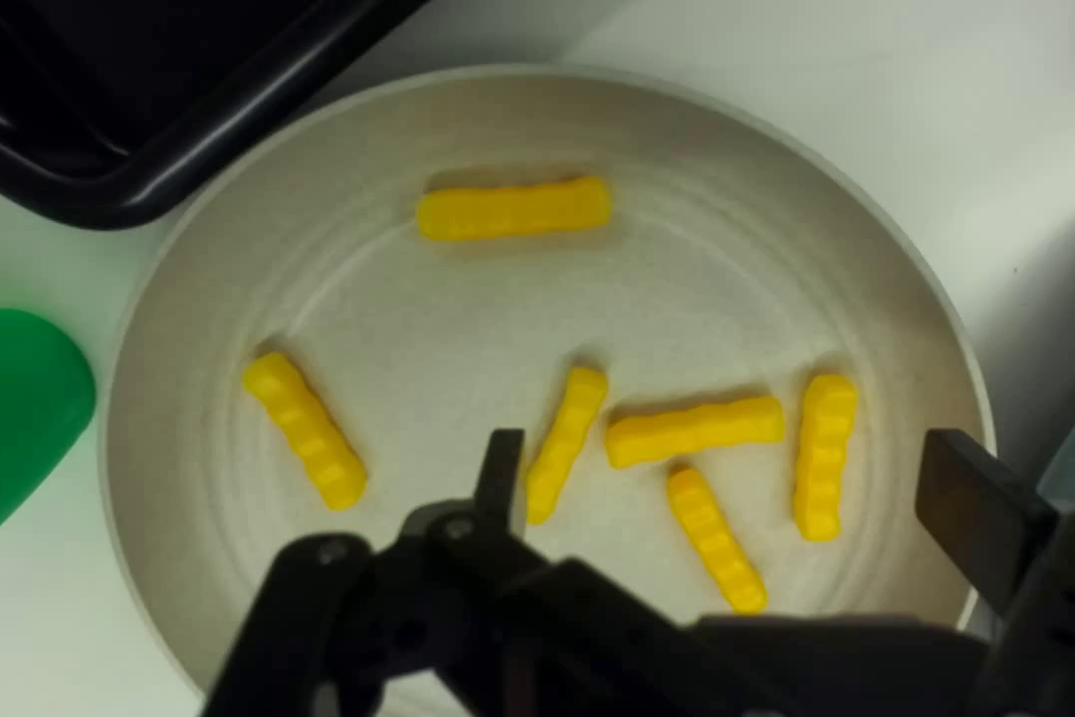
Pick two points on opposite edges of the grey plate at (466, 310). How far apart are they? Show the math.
Actual size ≈ 23.5 cm
Opposite edges: (109, 401), (960, 323)
Size in pixels = sqrt((960 - 109)^2 + (401 - 323)^2) = 855 px
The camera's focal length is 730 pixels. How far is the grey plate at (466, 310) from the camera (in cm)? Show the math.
Distance = focal length * actual size / size in pixels = 730 * 23.5 / 855 = 20.1 cm
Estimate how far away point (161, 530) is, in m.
0.23
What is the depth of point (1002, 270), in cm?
21.3
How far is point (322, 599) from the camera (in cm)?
9.8
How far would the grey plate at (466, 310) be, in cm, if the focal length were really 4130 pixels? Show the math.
Distance = focal length * actual size / size in pixels = 4130 * 23.5 / 855 = 113.5 cm
